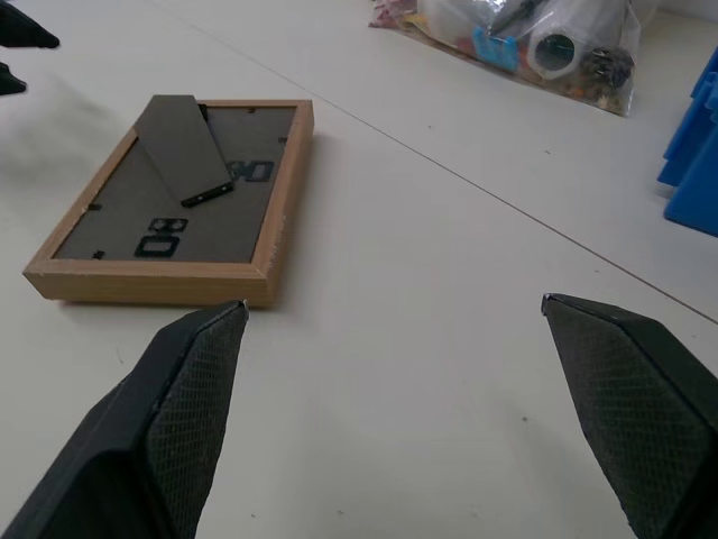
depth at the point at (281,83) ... 0.358m
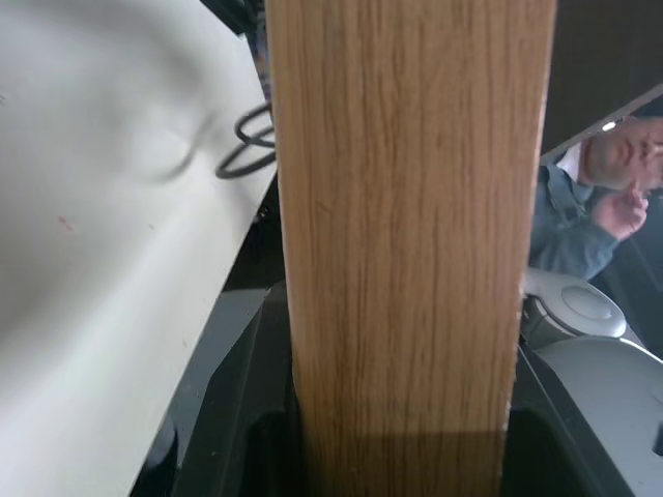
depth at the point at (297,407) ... 0.060m
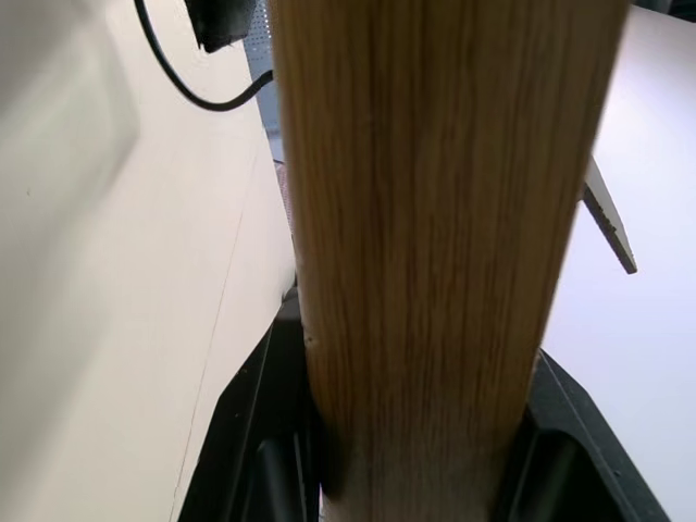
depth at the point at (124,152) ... 0.251m
